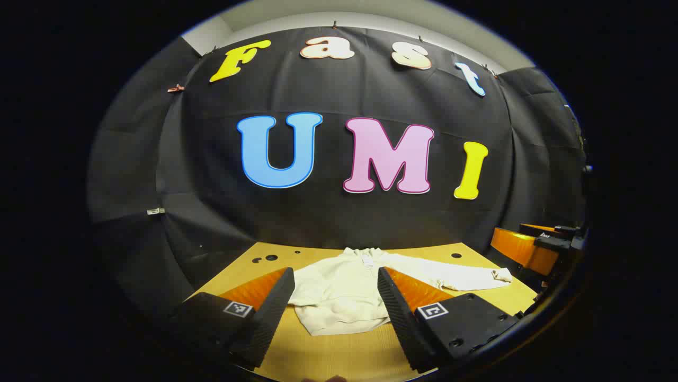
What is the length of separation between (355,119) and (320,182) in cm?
29.3

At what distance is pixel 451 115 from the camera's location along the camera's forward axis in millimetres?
527

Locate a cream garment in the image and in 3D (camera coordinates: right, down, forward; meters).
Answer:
[339, 292], at (0.002, 0.332, 0.436)

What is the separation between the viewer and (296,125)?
1.819 ft

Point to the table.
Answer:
[339,355]

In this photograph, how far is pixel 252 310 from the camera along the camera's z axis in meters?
0.07

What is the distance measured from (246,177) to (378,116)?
581mm

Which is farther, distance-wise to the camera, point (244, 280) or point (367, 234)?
point (367, 234)

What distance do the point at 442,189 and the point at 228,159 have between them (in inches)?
35.67

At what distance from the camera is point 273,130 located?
22.07 inches

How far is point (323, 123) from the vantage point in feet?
1.83

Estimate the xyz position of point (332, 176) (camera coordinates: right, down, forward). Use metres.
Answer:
(-0.021, -0.078, 0.615)

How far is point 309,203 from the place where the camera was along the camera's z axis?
65.6 cm

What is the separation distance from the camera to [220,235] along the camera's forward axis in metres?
0.68

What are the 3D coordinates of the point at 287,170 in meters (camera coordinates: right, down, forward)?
(-0.189, -0.106, 0.603)

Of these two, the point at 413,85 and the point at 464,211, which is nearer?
the point at 413,85

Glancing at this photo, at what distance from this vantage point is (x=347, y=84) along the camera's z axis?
517 mm

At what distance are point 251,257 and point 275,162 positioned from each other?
0.46 meters
